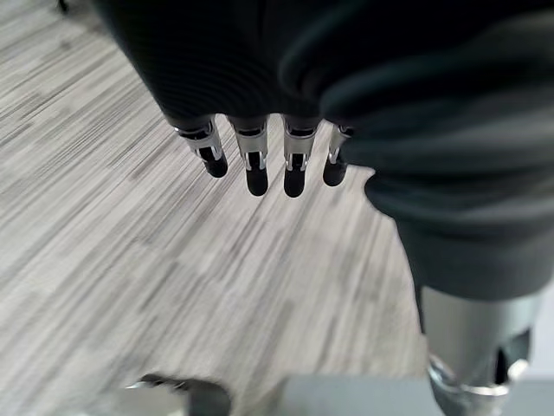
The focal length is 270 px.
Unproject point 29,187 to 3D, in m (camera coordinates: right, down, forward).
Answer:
(-0.543, -0.077, 0.579)

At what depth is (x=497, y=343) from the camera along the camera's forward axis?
6.2 cm

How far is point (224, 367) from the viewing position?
52.8 centimetres

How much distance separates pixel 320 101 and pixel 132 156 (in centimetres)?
71.9

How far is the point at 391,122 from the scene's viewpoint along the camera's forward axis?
0.050 metres

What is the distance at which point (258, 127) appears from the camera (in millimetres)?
121

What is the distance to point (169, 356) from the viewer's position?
20.08 inches

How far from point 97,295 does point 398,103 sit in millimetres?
627

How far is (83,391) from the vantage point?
0.459m

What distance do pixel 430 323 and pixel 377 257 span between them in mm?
710

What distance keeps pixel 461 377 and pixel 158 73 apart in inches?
4.17

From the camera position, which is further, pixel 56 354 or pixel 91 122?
pixel 91 122

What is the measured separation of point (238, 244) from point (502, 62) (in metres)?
0.620

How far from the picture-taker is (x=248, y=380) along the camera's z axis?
52.7 centimetres

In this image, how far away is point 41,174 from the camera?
59.7cm

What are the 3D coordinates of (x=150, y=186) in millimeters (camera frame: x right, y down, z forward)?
(-313, -86, 637)

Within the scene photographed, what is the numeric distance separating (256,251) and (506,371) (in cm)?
59.6

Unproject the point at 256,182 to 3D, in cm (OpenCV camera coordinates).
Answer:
(-1.9, -2.9, 19.2)

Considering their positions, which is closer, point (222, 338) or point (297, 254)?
point (222, 338)

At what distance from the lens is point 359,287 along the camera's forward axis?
0.692 metres

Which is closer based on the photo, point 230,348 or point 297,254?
point 230,348
